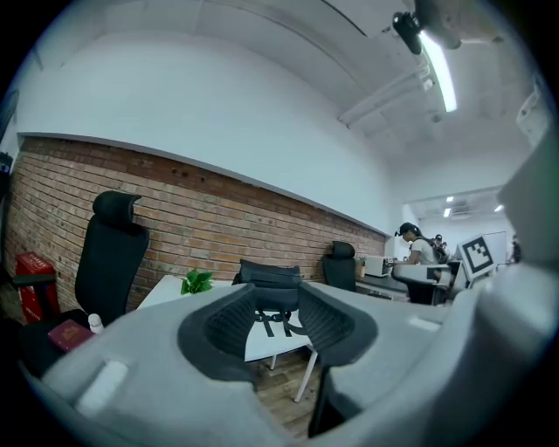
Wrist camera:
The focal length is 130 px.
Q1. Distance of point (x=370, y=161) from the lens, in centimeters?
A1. 175.9 centimeters

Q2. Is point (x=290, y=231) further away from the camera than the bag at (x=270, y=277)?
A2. yep

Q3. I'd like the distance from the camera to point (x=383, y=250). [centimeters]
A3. 204.0 centimeters

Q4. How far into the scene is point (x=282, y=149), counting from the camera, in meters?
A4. 0.940 meters

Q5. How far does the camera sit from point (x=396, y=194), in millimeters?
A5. 2268 millimeters

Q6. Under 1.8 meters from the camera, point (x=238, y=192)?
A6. yep

